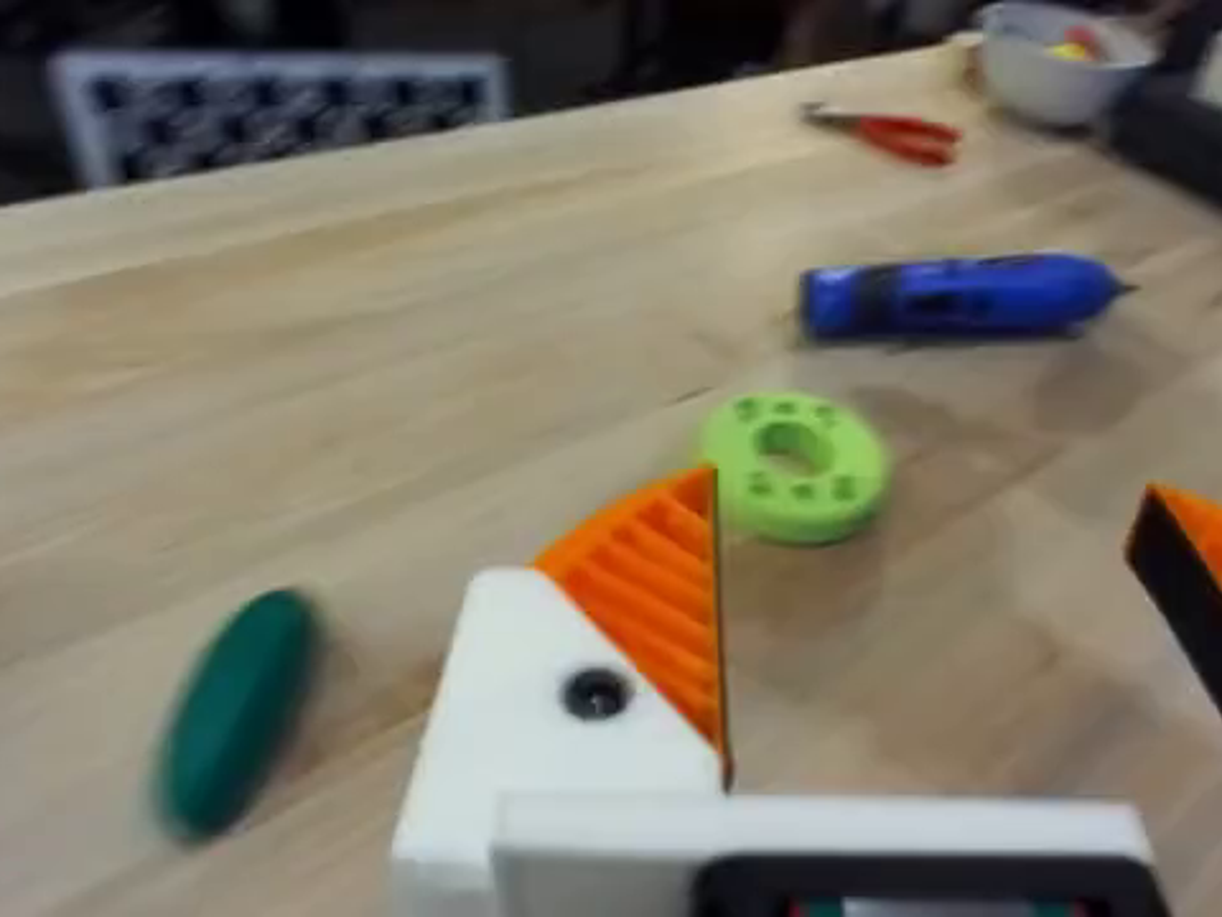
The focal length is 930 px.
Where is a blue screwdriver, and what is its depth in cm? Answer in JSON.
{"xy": [953, 291], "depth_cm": 52.7}
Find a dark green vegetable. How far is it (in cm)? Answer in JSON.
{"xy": [238, 709], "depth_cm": 29.6}
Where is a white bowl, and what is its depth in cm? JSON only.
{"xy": [1062, 62], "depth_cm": 76.5}
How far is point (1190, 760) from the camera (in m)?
0.365
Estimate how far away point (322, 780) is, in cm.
30.9
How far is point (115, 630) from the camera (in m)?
0.337
